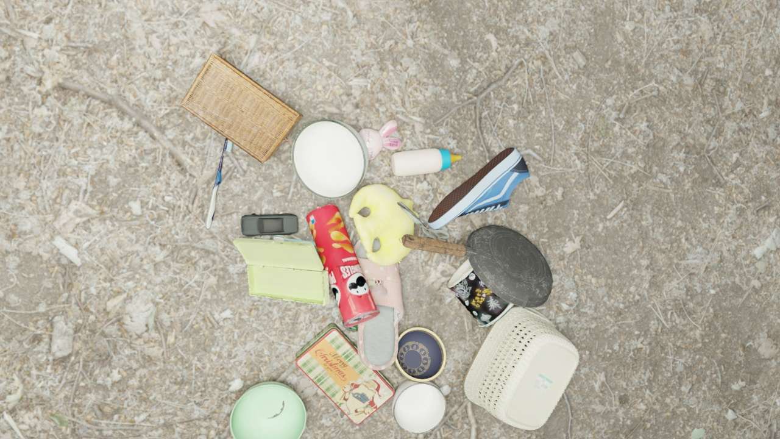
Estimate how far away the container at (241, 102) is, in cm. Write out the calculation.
Opposite edges: (195, 78), (283, 140)
True size parallel to the image plane ~ 20.0 cm
Apparent size = sqrt((283 - 195)**2 + (140 - 78)**2) = 108 px
Focal length ~ 560 px
Depth = focal length * true size / apparent size = 560 * 20.0 / 108 = 103.7 cm
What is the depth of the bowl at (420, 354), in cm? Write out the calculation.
Opposite edges: (420, 327), (420, 382)
True size parallel to the image plane ~ 11.7 cm
Apparent size = 382 - 327 = 55 px
Depth = focal length * true size / apparent size = 560 * 11.7 / 55 = 119.1 cm
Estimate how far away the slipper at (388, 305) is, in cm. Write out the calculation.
Opposite edges: (361, 242), (365, 364)
True size parallel to the image plane ~ 24.8 cm
Apparent size = sqrt((365 - 361)**2 + (364 - 242)**2) = 122 px
Depth = focal length * true size / apparent size = 560 * 24.8 / 122 = 113.8 cm
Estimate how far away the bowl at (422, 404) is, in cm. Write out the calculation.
Opposite edges: (392, 407), (446, 407)
True size parallel to the image plane ~ 11.6 cm
Apparent size = 446 - 392 = 54 px
Depth = focal length * true size / apparent size = 560 * 11.6 / 54 = 120.3 cm
